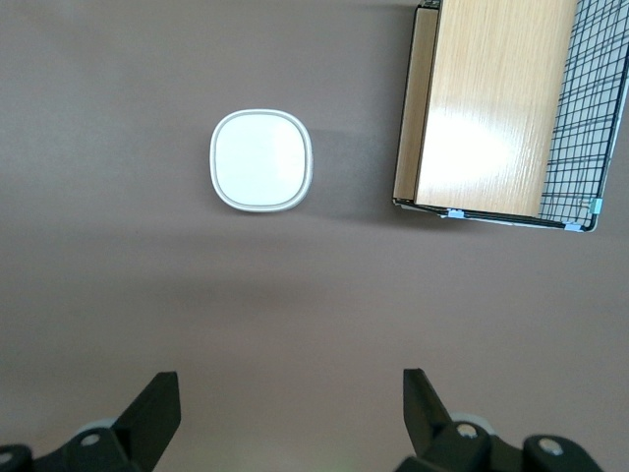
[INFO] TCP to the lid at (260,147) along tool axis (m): 0.347
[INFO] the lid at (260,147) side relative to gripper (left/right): left
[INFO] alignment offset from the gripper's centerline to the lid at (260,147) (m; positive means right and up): (-0.066, 0.123)
